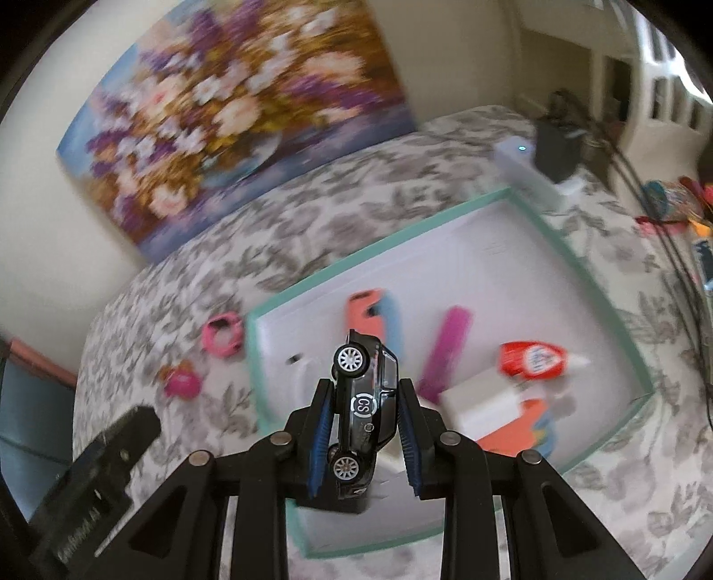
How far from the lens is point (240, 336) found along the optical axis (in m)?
0.281

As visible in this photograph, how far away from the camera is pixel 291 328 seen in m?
0.264

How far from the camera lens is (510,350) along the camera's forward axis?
17.0cm

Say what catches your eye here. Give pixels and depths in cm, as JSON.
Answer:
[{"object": "black toy car", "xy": [364, 397], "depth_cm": 10.5}, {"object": "red-labelled glue bottle", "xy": [535, 360], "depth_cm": 16.0}, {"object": "magenta stick", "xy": [448, 348], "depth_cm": 19.7}, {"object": "white block", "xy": [484, 404], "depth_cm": 14.7}, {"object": "flower painting", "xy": [232, 112], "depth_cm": 29.1}, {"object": "tray", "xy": [575, 263], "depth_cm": 17.5}]

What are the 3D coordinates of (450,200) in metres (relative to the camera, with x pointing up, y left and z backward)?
(0.125, -0.098, -0.272)

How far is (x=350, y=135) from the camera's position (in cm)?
35.7

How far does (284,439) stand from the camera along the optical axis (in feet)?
0.246

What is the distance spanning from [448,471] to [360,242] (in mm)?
253

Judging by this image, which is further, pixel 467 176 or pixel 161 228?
pixel 161 228

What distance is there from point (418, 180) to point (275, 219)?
0.674 ft

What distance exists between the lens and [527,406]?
148 mm

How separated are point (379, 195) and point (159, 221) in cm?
42.3

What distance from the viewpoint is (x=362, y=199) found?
31.9cm

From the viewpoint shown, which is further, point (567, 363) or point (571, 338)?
point (571, 338)

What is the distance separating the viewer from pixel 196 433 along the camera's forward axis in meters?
0.254

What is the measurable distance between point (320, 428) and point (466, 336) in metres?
0.157

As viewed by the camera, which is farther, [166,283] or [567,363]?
[166,283]

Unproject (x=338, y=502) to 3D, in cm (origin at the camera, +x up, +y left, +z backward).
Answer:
(-12.9, 1.6, -15.6)
